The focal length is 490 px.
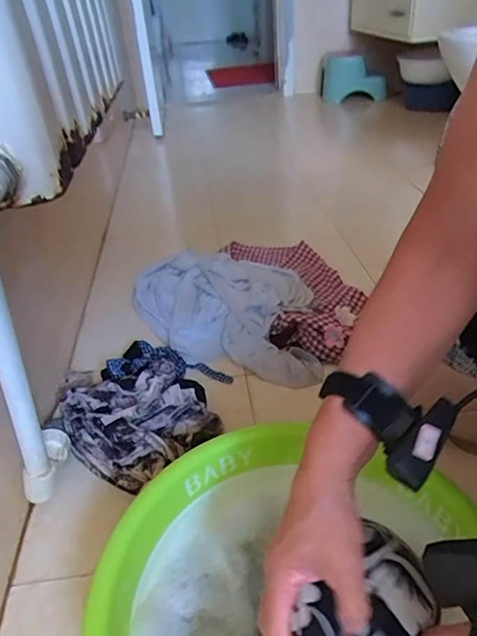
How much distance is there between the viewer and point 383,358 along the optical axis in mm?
373

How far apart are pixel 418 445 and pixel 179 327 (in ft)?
1.924

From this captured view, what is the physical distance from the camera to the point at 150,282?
103.1 centimetres

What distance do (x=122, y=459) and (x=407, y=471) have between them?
360 millimetres

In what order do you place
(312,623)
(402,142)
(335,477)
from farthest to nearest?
1. (402,142)
2. (335,477)
3. (312,623)

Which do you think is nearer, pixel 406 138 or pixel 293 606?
pixel 293 606

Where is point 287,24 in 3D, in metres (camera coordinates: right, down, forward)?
(0.247, -1.476, 2.440)

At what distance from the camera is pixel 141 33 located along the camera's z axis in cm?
197.1

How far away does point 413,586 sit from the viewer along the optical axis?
34.3 centimetres

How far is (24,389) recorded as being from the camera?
1.638 ft

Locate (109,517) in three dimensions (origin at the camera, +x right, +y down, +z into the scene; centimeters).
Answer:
(-16.3, 25.1, 61.1)

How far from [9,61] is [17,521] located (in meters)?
0.501

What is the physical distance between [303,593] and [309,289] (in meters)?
0.691

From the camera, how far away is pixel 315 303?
94.0cm

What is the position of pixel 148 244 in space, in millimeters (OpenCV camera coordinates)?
(-308, -251, 1657)

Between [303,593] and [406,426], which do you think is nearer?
[303,593]

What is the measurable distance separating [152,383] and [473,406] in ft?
1.351

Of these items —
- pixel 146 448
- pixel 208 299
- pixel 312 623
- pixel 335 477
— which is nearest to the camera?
pixel 312 623

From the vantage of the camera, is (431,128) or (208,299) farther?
(431,128)

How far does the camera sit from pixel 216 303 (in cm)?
89.2

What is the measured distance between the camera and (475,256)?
353 millimetres

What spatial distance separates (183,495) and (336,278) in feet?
2.047

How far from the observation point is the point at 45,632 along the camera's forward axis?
1.623 ft
